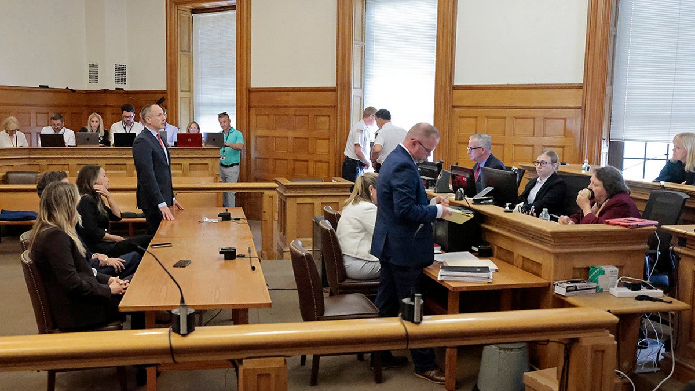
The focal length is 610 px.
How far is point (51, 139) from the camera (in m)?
8.172
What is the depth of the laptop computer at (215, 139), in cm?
869.5
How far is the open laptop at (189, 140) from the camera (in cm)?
849.2
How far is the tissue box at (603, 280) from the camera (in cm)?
328.5
